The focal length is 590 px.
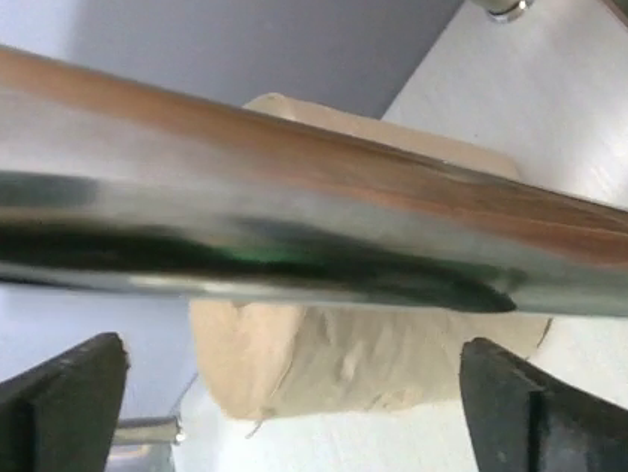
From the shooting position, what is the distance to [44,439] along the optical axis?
3.89 inches

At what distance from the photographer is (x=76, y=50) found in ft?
1.192

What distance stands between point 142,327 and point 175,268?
562 mm

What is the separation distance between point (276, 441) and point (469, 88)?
0.253 meters

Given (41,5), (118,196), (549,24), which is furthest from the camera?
(41,5)

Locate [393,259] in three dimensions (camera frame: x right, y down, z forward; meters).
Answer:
(0.012, 0.003, 0.086)

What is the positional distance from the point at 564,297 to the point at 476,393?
1.54 inches

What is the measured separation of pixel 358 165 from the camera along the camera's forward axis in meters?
0.081

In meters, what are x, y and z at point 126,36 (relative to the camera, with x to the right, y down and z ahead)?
(-0.114, -0.120, 0.364)

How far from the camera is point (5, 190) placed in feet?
0.199

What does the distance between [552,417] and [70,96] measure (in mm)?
87

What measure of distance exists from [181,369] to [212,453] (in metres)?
0.230

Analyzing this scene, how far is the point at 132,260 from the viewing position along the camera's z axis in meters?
0.070

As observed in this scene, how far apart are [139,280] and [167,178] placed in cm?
1.4

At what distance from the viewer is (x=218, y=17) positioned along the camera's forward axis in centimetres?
37.0

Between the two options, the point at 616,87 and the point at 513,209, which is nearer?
the point at 513,209

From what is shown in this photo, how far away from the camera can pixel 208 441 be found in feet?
1.577

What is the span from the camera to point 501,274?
99 mm

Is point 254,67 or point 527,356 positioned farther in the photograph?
point 254,67

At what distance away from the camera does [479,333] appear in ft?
0.716

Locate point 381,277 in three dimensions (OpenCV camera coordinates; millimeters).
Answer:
(10, 6, 87)

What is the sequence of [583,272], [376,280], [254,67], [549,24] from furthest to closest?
[254,67]
[549,24]
[583,272]
[376,280]

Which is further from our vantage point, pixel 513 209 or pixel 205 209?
pixel 513 209
